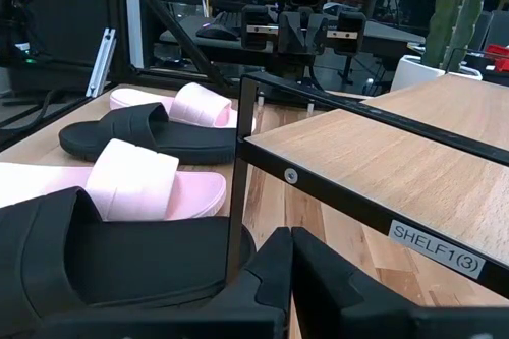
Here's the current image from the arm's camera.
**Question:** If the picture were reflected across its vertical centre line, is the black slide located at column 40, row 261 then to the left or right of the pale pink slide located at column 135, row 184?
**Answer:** Right.

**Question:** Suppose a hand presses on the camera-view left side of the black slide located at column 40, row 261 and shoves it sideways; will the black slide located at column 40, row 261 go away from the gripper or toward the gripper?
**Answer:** Toward the gripper.

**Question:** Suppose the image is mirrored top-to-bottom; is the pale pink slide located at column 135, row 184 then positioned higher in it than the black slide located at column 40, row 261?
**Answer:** No.

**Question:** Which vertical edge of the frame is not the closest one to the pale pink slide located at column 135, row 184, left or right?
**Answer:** Right.

